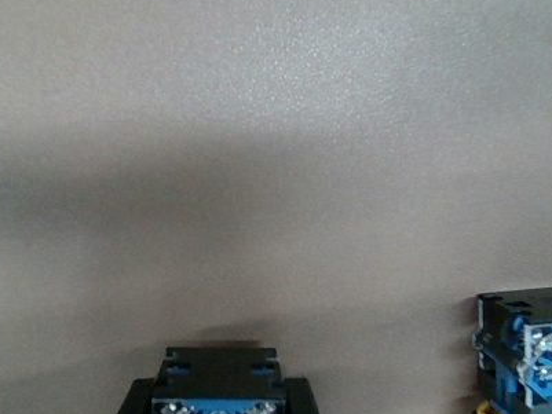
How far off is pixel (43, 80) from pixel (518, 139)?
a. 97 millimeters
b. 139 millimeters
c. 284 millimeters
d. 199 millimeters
b. 139 millimeters
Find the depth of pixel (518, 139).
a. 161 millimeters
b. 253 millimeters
a. 161 millimeters
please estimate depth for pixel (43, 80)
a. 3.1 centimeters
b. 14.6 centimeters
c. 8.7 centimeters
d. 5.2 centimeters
b. 14.6 centimeters
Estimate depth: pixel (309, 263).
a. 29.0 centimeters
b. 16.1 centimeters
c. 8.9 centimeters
b. 16.1 centimeters
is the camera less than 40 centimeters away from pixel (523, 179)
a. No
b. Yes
b. Yes
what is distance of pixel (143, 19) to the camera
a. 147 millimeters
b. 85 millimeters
a. 147 millimeters
